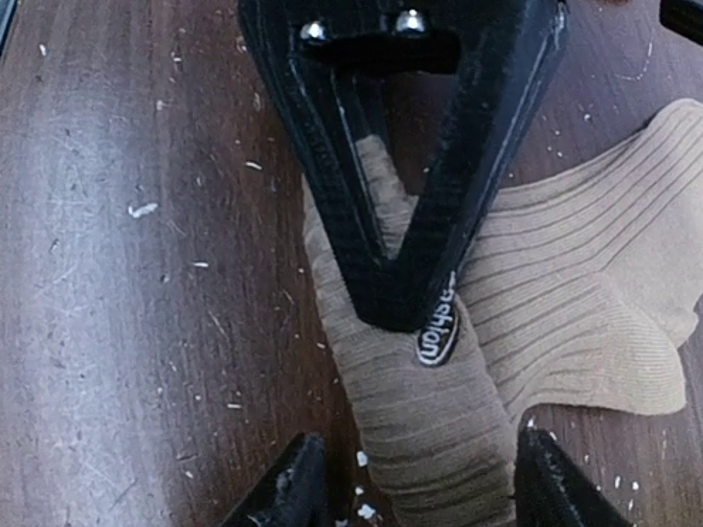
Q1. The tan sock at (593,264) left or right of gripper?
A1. Right

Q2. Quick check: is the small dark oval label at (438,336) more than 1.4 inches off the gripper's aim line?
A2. No

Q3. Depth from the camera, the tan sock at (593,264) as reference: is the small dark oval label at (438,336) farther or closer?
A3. Closer

